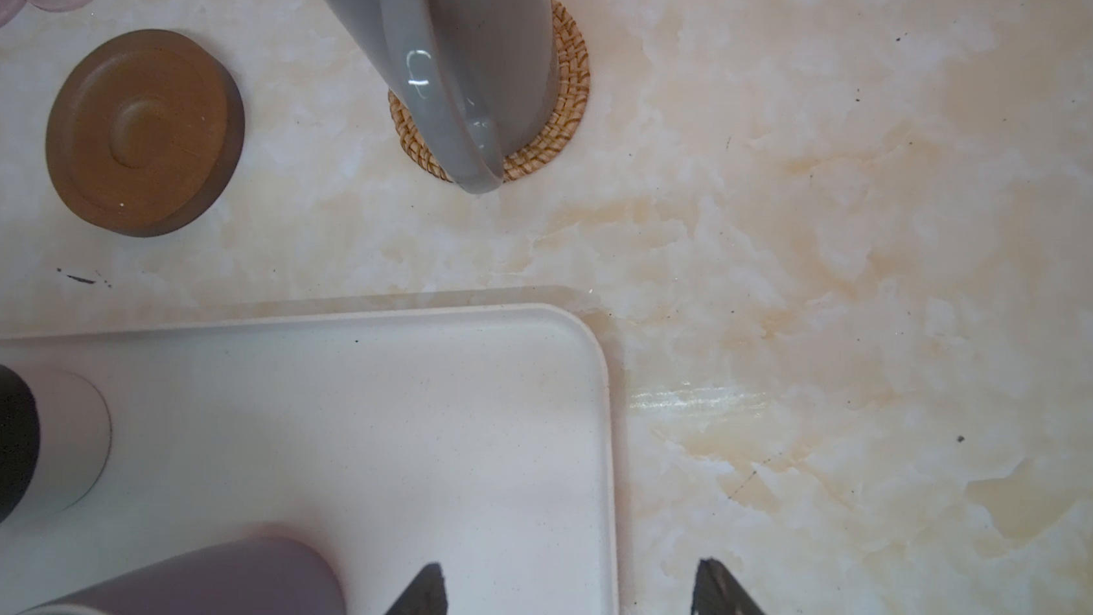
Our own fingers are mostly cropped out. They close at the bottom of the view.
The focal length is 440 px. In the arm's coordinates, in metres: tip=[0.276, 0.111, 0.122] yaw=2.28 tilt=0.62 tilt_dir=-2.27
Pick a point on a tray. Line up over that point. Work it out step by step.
Tray: pixel (405, 438)
Going straight down, the gripper lands at: (591, 490)
Offset right in the image: about -0.090 m
Offset up in the image: about 0.022 m
Image right, in the arm's axes = (cos(yaw), sin(yaw)) = (cos(2.28), sin(2.28)) = (-0.651, 0.759)
Image up, in the arm's axes = (-sin(yaw), cos(yaw)) = (-0.759, -0.651)
Move = offset right * image right + offset up * image up = -0.090 * (-0.651, 0.759) + 0.022 * (-0.759, -0.651) = (0.042, -0.083) m
New position = tip + move = (0.276, 0.111) + (0.042, -0.083) = (0.318, 0.028) m
Length of the move = sqrt(0.042^2 + (-0.083)^2) = 0.093 m
Lined up before moving (within 0.02 m)? 0.093 >= 0.02, so no
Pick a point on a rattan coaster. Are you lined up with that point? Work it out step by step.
Rattan coaster: pixel (557, 133)
Going straight down, the gripper lands at: (591, 490)
Offset right in the image: about -0.015 m
Offset up in the image: about 0.163 m
Image right, in the arm's axes = (cos(yaw), sin(yaw)) = (cos(2.28), sin(2.28)) = (-0.651, 0.759)
Image up, in the arm's axes = (-sin(yaw), cos(yaw)) = (-0.759, -0.651)
Move = offset right * image right + offset up * image up = -0.015 * (-0.651, 0.759) + 0.163 * (-0.759, -0.651) = (-0.114, -0.117) m
New position = tip + move = (0.276, 0.111) + (-0.114, -0.117) = (0.162, -0.006) m
Length of the move = sqrt((-0.114)^2 + (-0.117)^2) = 0.163 m
Lined up (within 0.02 m)? 0.163 >= 0.02, so no
